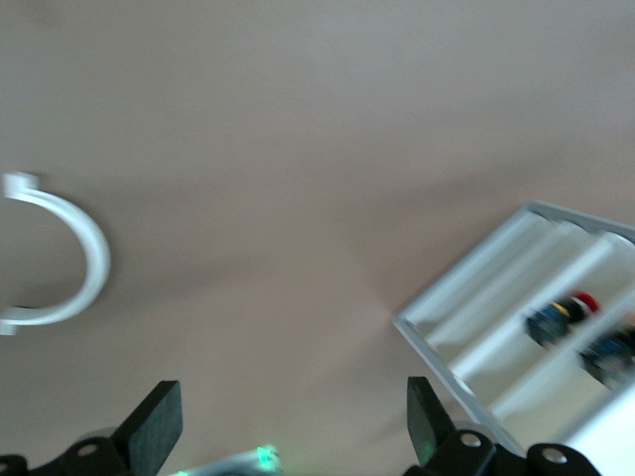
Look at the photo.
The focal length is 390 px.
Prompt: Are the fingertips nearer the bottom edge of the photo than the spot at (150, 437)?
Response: No

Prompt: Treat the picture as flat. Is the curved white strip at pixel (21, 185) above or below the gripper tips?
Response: Above

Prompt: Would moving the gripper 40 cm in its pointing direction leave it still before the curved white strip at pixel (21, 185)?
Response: No

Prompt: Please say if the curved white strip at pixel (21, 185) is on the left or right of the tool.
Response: left

